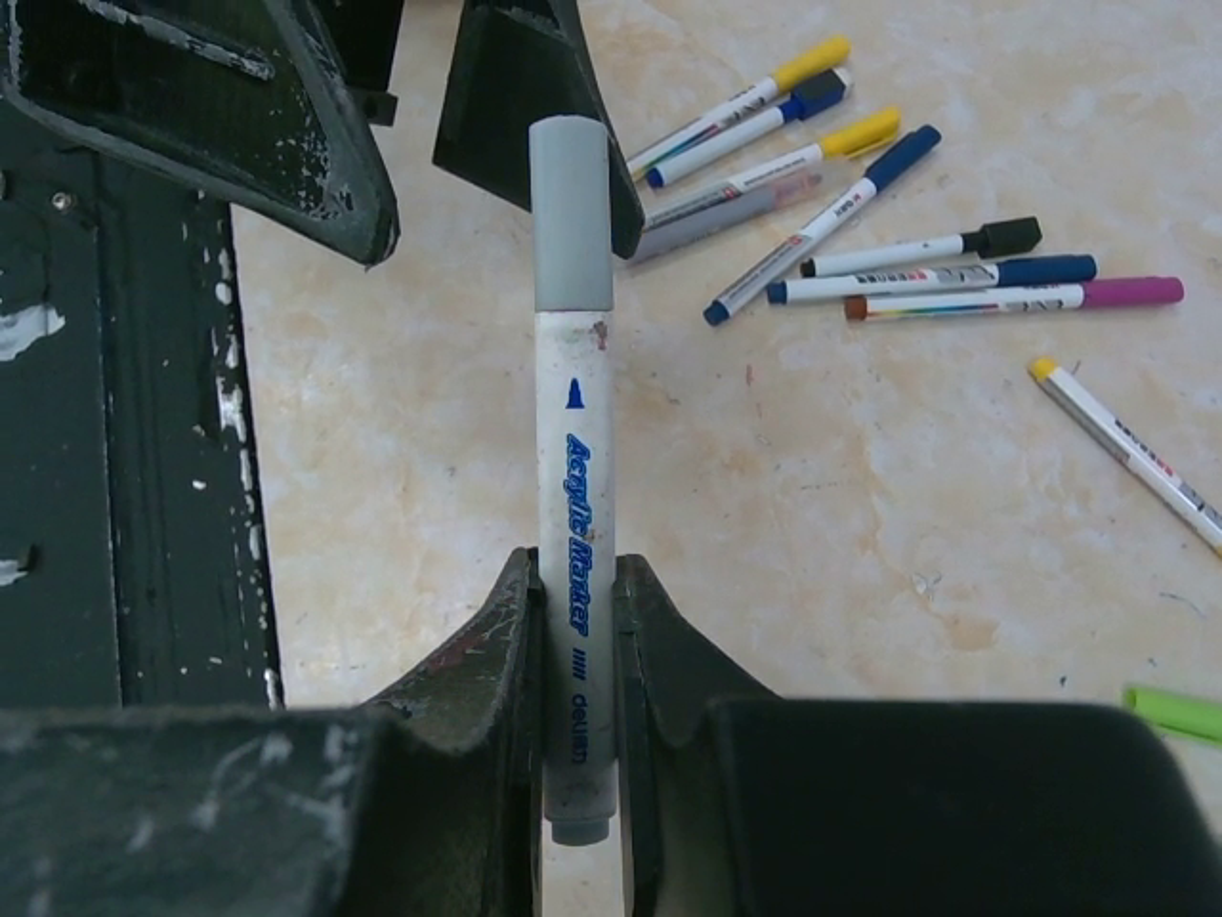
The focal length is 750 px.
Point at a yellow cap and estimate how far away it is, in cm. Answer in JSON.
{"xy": [825, 56], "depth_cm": 36.1}
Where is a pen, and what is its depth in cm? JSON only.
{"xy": [913, 144], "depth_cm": 34.4}
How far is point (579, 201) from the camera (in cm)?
11.7
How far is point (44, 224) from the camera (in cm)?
36.9
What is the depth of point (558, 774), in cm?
12.0
